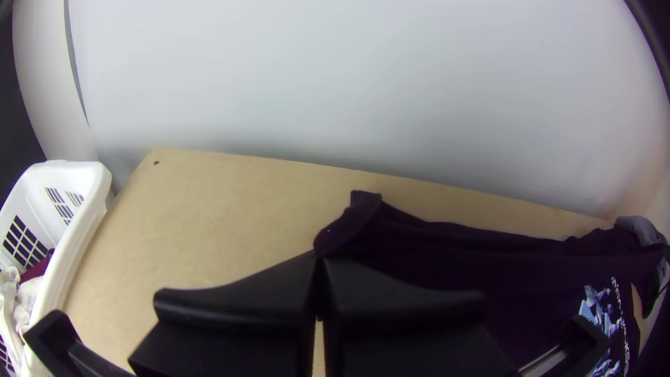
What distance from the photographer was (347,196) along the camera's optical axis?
0.216 metres

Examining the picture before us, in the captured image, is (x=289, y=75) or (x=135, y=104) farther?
(x=135, y=104)

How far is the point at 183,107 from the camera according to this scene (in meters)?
0.335

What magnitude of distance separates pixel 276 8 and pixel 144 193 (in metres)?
0.258

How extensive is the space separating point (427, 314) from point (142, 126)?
0.508 metres

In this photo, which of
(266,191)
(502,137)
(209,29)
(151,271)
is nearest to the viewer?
(151,271)

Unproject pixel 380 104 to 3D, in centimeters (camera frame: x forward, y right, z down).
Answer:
(30.5, 8.5, -12.1)

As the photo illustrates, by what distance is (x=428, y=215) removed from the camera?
0.685 feet

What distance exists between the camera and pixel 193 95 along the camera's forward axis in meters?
0.320

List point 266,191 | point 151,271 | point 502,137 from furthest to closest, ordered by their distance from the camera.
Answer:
point 502,137 > point 266,191 > point 151,271

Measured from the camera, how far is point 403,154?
353 millimetres

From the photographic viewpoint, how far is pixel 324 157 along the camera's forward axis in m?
0.372

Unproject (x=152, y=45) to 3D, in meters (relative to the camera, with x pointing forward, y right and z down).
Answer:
(0.256, -0.259, -0.232)

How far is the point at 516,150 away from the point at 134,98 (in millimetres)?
690

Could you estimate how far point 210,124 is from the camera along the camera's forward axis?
353 millimetres

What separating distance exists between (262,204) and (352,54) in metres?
0.213

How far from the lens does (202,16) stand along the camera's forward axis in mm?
232

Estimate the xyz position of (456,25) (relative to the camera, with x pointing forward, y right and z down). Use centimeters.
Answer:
(20.9, 17.3, -21.0)

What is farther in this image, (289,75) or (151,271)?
(289,75)

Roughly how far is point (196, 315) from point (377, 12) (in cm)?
31.4

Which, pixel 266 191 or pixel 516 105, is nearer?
pixel 266 191

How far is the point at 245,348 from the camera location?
39 millimetres

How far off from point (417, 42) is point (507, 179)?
30.6 cm
